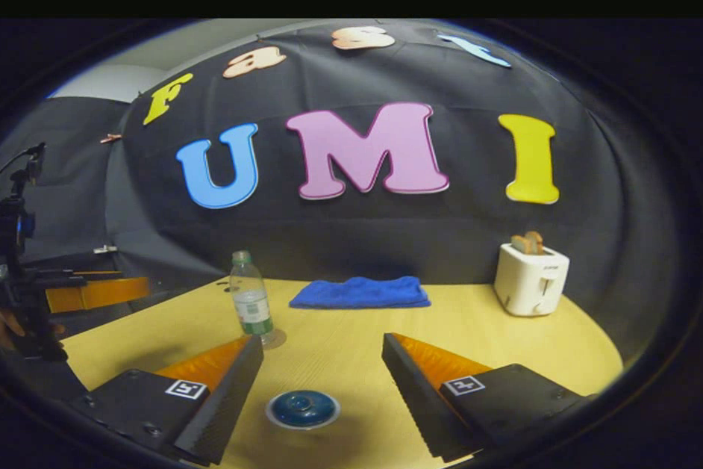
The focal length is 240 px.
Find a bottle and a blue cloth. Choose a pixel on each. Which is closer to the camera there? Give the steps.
Bottle: pixel (246, 285), depth ≈ 38.8 cm
Blue cloth: pixel (363, 293), depth ≈ 59.8 cm
Compare the depths: 38.8 < 59.8
Answer: bottle
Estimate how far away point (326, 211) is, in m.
0.62
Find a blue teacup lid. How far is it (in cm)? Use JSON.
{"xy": [299, 410], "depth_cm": 23.7}
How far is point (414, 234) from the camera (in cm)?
57.6
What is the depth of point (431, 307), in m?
0.51
